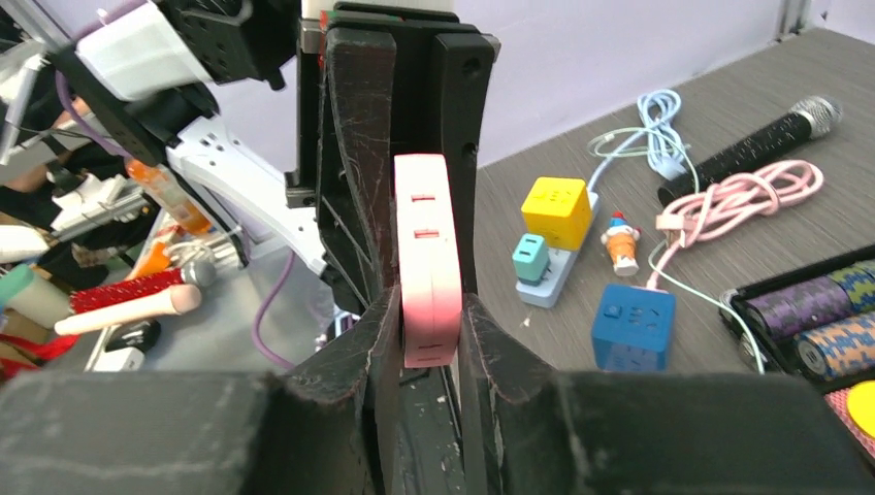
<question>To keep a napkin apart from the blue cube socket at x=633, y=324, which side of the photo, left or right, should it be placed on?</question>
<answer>Left</answer>
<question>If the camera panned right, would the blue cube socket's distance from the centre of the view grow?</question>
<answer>No</answer>
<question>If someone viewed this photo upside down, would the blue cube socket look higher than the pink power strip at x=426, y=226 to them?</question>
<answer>Yes</answer>
